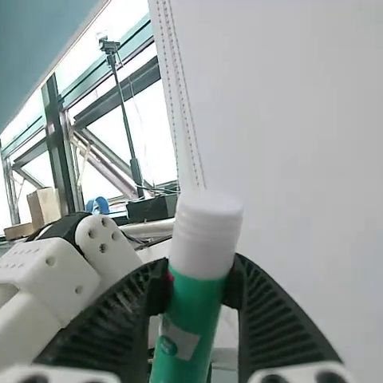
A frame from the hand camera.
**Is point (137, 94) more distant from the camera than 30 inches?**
yes

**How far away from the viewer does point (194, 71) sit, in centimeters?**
67.3 centimeters

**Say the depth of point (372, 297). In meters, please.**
0.469 meters

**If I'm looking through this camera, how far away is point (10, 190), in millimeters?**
2343 millimeters

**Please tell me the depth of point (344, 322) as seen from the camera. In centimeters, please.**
50.3 centimeters

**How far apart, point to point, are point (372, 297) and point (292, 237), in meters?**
0.141 meters

